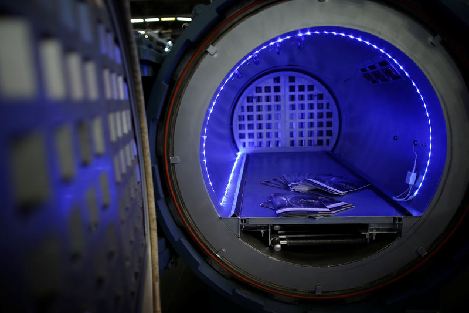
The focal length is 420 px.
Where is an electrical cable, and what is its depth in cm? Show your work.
Location: (410, 185)
Edges: (403, 201), (414, 145)
Size in the image = sqrt((414 - 403)**2 + (201 - 145)**2) = 57 px
Actual size ~ 30.5 cm
Depth = focal length * actual size / size in the image = 420 * 30.5 / 57 = 224.7 cm
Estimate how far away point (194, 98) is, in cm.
193.4
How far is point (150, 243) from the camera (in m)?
1.547
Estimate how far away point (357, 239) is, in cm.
219.1
